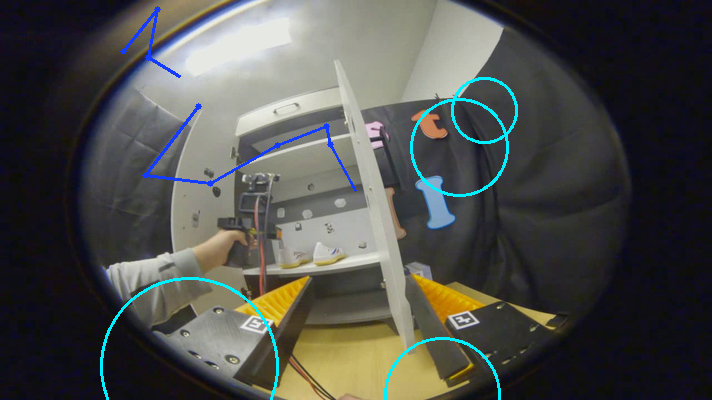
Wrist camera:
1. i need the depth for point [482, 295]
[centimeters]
around 51.3 cm
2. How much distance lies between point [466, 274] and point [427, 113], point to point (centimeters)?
around 120.7 cm
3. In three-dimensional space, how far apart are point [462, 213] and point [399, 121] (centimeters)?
around 75.7 cm
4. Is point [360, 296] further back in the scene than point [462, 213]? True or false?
false
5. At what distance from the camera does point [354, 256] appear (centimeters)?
around 61.5 cm
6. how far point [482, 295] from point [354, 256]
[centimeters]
around 59.6 cm
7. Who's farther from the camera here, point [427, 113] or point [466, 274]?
point [427, 113]
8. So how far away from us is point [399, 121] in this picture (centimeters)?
around 103.5 cm
